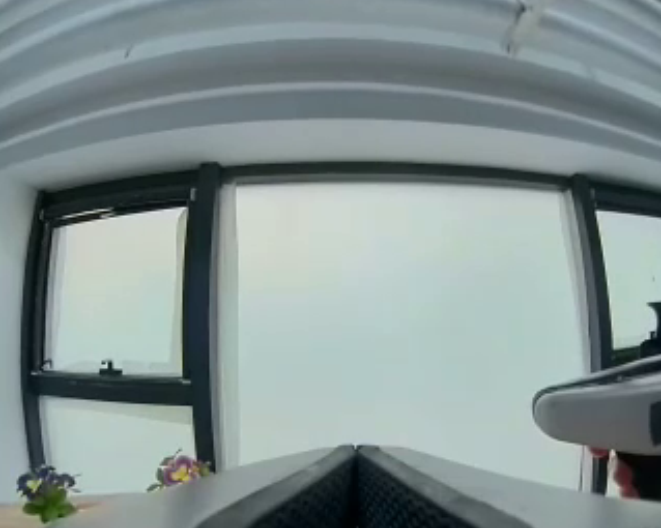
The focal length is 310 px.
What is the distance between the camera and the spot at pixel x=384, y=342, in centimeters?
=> The spot at pixel x=384, y=342 has a depth from the camera of 116.0 centimeters.
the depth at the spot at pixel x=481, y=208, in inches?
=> Seen from the camera, the spot at pixel x=481, y=208 lies at a depth of 50.3 inches.
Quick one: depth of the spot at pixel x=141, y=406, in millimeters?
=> Seen from the camera, the spot at pixel x=141, y=406 lies at a depth of 1090 millimeters.
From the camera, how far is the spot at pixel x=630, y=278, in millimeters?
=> The camera sees the spot at pixel x=630, y=278 at a depth of 1193 millimeters.
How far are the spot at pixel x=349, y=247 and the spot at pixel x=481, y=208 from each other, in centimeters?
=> The spot at pixel x=481, y=208 lies at a distance from the spot at pixel x=349, y=247 of about 61.1 centimeters.
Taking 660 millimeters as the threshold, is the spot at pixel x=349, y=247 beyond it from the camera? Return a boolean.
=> True
